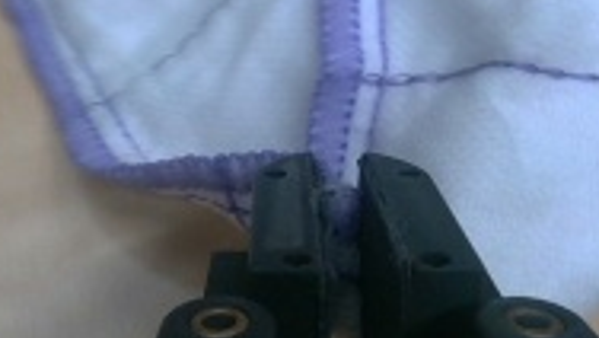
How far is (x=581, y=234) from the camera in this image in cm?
12.9

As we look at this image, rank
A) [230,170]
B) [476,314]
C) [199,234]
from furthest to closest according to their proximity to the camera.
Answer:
[199,234] → [230,170] → [476,314]

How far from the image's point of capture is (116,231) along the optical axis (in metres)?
0.141

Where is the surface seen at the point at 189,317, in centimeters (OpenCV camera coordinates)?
(-1.2, 1.6, 7.2)

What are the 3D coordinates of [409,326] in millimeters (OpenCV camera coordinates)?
(12, 18, 78)

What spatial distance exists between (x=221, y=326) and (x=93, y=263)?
0.072 m

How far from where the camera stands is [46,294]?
133 millimetres

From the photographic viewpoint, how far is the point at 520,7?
5.73 inches

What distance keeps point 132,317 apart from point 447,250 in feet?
0.241

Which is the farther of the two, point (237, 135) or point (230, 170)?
point (237, 135)

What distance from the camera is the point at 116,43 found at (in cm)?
16.1

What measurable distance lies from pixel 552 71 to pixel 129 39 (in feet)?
0.307

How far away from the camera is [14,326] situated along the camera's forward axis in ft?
0.423

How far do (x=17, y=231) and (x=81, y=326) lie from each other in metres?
0.025

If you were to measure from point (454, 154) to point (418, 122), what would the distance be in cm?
1.3

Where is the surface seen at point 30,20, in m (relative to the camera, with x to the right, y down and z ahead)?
(-0.065, -0.036, 0.165)

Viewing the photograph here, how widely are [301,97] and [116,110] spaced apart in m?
0.040

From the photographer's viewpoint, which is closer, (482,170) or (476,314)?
(476,314)

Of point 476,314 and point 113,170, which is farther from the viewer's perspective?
point 113,170

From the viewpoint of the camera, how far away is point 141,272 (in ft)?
0.450

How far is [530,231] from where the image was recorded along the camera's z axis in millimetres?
126

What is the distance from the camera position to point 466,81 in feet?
0.459

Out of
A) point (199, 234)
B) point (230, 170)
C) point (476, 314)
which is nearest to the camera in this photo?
point (476, 314)
